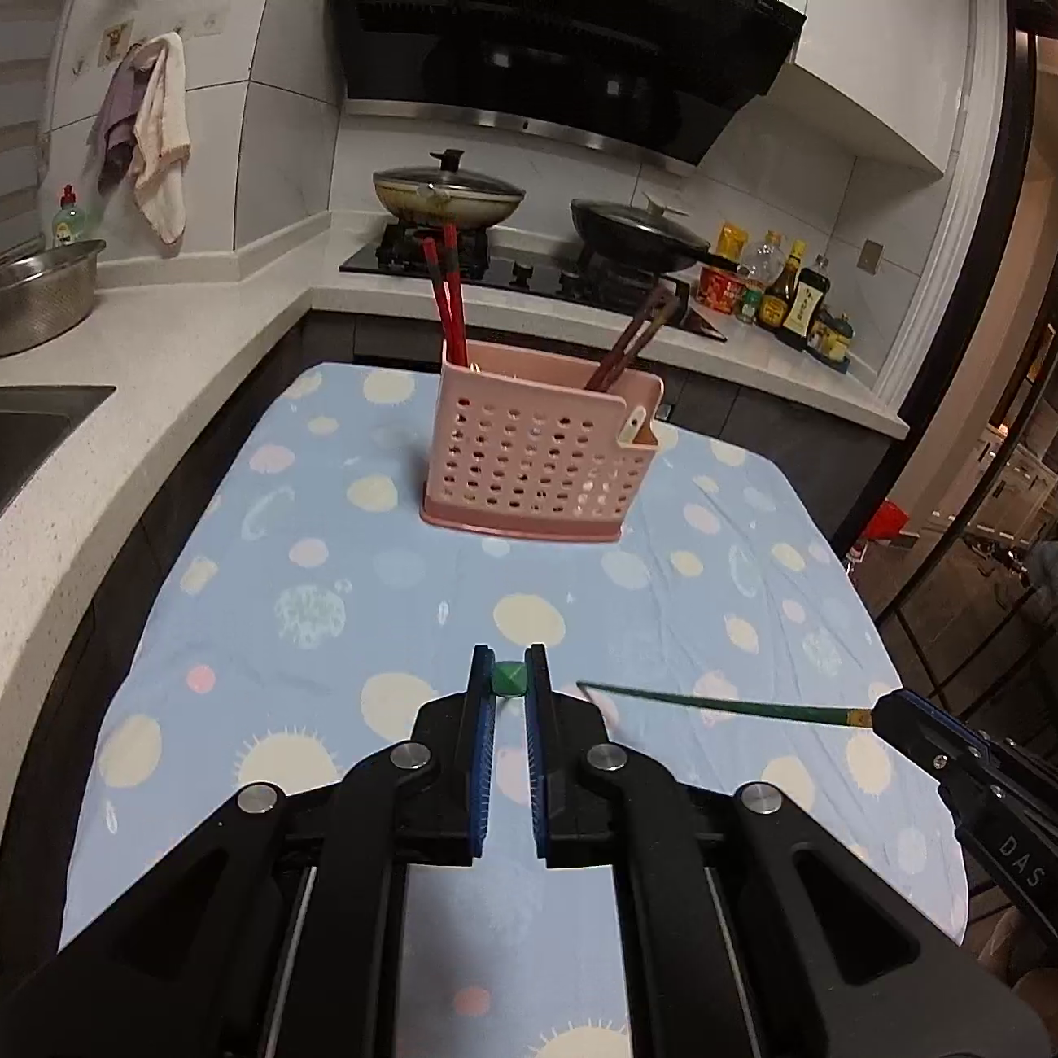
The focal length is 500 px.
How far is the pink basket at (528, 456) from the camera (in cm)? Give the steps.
Actual span: about 18.0 cm
Edges: (433, 430), (651, 462)
Span in the image = sqrt((651 - 433)^2 + (462 - 430)^2) = 220 px
Depth = focal length * actual span / span in the image = 500 * 18.0 / 220 = 40.9 cm
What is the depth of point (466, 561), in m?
0.400
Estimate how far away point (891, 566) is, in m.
1.925
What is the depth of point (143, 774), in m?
0.208
